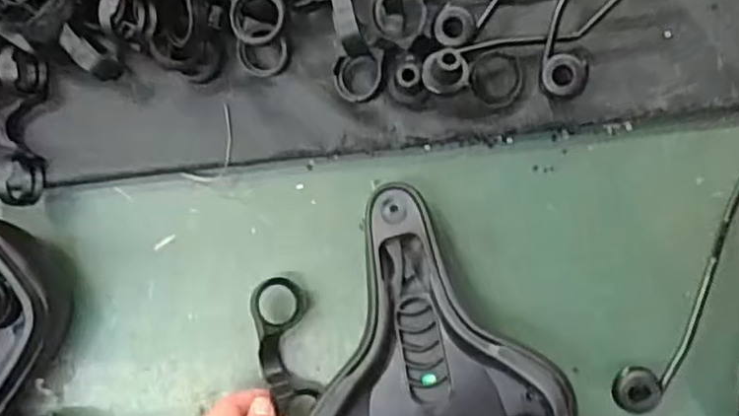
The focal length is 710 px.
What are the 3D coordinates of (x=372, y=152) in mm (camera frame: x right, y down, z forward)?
(3, -44, 562)

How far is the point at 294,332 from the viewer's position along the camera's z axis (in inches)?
22.40

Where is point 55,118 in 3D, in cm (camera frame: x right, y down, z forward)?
(-25.6, -7.3, 59.2)

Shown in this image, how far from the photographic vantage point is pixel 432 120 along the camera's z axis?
1.809 ft

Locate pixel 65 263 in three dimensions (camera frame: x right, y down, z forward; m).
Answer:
(-0.248, 0.046, 0.589)

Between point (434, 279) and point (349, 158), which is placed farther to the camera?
point (349, 158)

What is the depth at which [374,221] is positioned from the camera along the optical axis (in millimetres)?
523

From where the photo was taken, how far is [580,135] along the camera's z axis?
0.55 metres

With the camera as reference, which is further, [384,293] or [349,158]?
[349,158]

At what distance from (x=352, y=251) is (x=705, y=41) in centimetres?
31.1

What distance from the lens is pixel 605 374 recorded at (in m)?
0.54

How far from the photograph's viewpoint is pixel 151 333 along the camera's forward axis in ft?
1.92

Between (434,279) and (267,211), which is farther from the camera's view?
(267,211)

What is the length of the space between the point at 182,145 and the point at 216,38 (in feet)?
0.29

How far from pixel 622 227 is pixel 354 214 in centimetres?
21.0

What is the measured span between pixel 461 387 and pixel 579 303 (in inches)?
4.78

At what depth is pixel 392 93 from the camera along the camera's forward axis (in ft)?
1.78

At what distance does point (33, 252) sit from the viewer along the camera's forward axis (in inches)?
21.62

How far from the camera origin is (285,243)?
0.57 m

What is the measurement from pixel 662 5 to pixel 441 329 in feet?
0.97

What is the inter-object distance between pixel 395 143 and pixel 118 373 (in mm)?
292
